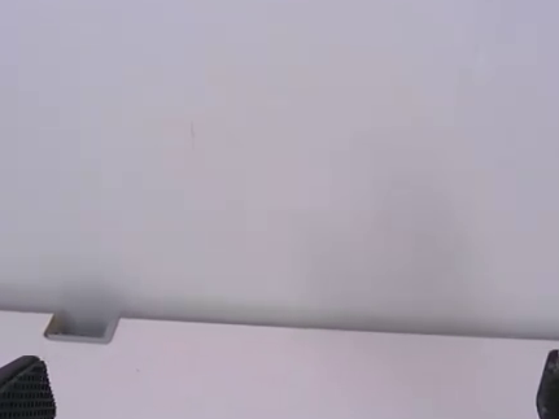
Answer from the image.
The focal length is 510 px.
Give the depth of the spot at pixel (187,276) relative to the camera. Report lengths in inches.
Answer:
Roughly 19.6 in
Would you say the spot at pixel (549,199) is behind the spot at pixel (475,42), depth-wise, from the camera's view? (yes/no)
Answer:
Yes
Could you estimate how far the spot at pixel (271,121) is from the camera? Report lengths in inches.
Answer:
Roughly 15.8 in
